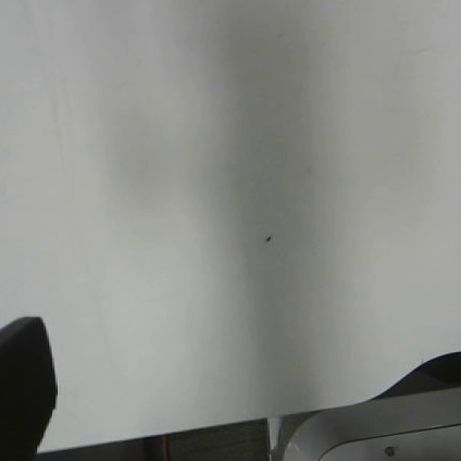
[request] To get the tool pointing straight at the grey-white housing at [398, 451], which way do I go and by how much? Answer in a sentence.
[reply] The in-plane displacement between the gripper axis and the grey-white housing at [398, 451] amounts to 8.4 centimeters right and 18.2 centimeters down.
[request] Robot, how far forward along the tool axis is the grey-white housing at [398, 451] from your fingertips? Answer in a sentence.
[reply] Ignoring sideways offset, the grey-white housing at [398, 451] is ahead of the fingertips along the gripper's pointing direction by 15.8 centimeters.
